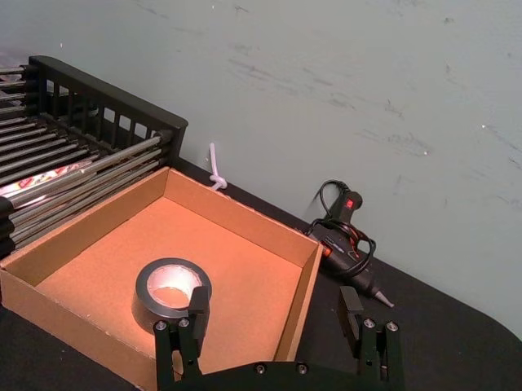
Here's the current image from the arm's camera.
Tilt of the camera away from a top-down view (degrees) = 59
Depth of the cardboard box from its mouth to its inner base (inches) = 1.4
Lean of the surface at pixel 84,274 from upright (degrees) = 87
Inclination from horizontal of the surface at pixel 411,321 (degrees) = 0
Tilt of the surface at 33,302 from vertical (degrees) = 1
